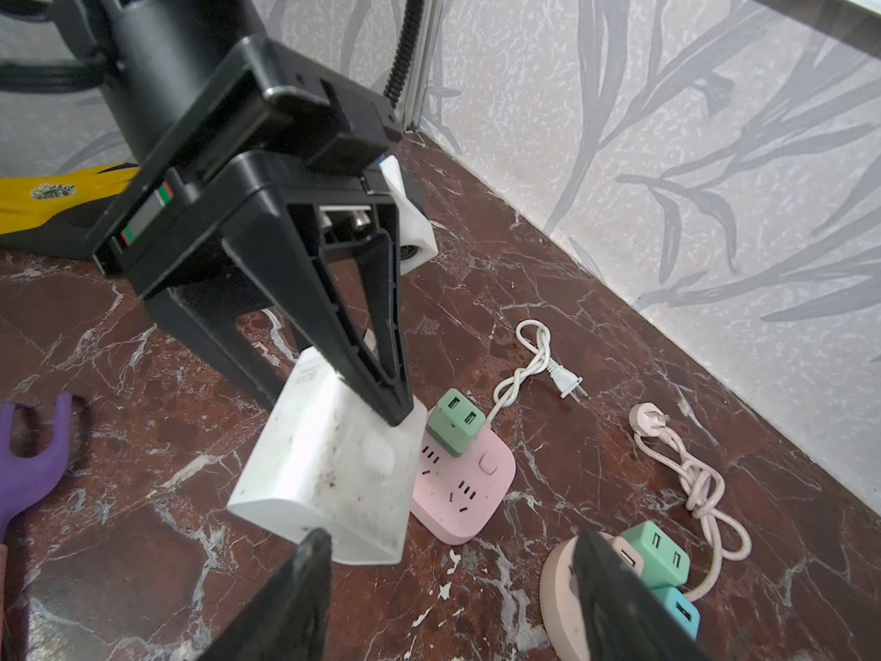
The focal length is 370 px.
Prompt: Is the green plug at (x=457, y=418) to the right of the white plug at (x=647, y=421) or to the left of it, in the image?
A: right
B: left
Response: B

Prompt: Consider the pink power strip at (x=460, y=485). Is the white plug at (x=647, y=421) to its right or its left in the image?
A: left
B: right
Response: B

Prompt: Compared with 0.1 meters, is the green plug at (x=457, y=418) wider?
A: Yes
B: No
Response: B

